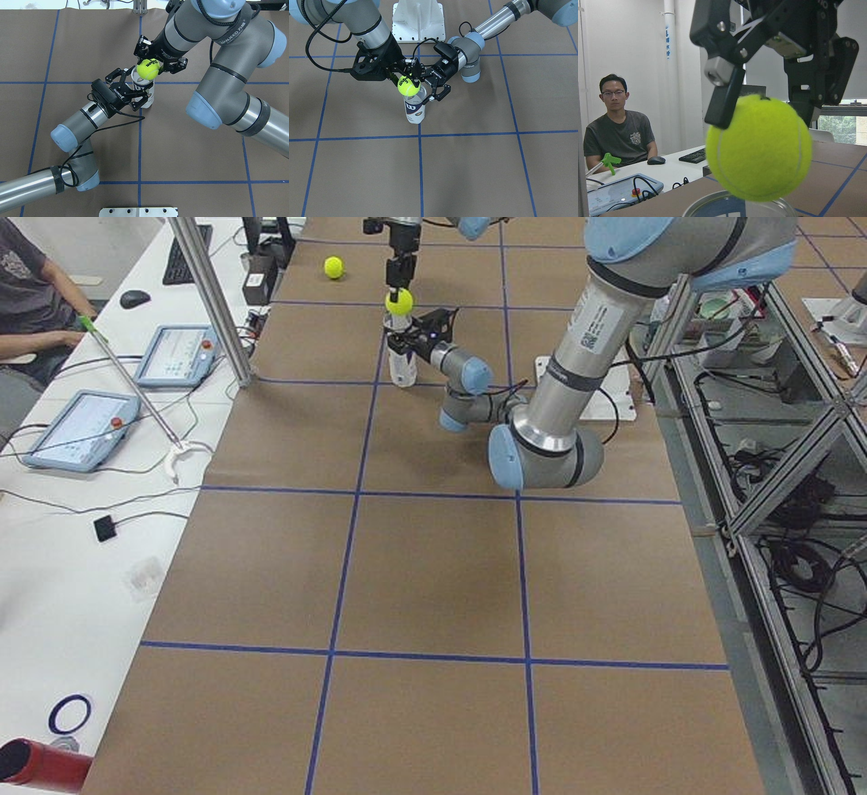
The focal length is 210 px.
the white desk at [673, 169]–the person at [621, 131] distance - 2 ft.
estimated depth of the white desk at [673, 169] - 4 ft.
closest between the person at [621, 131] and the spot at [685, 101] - The person at [621, 131].
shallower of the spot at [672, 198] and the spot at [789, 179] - The spot at [789, 179].
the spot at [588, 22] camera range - 7 ft.
